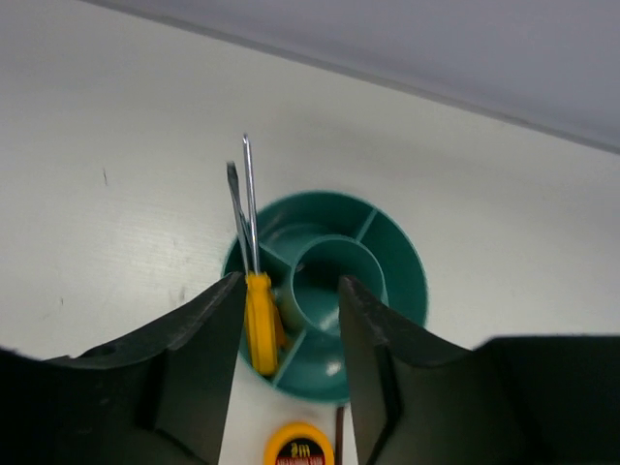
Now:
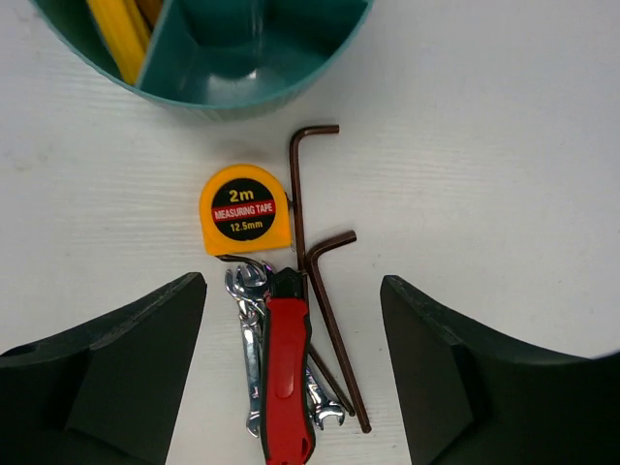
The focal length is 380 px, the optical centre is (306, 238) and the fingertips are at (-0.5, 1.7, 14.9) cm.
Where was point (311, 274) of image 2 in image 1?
out of view
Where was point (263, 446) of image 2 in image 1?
out of view
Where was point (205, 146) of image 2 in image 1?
[276, 405]
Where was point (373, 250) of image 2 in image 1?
out of view
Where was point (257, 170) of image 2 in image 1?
[314, 431]
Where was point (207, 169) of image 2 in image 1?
[274, 423]
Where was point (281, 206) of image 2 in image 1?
[329, 463]
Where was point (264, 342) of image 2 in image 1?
out of view
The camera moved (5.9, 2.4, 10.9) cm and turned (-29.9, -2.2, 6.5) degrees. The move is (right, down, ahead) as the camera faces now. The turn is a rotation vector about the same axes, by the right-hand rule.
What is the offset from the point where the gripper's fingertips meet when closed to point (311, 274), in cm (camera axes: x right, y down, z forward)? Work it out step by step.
Same point in image 1: out of view, so can't triangulate
Depth by eye ≈ 27.0 cm
Right of the camera = (x - centre x) · depth / focal length = (311 - 306) · 27.0 / 380 = 0.4 cm
Down from the camera = (y - centre y) · depth / focal length = (274 - 238) · 27.0 / 380 = 2.6 cm
Offset = (right, down, depth) - fingertips = (0.4, 2.6, 27.0) - (-0.5, 1.7, 14.9) = (0.9, 0.9, 12.1) cm
Between the fingers? no
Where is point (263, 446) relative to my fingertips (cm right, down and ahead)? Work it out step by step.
Same point in image 1: out of view, so can't triangulate
Depth by eye ≈ 27.1 cm
Right of the camera ≈ -3.0 cm
Down from the camera ≈ 15.0 cm
Offset = (right, down, depth) - fingertips = (-3.0, 15.0, 27.1) - (-0.5, 1.7, 14.9) = (-2.5, 13.3, 12.2) cm
Between the fingers? no
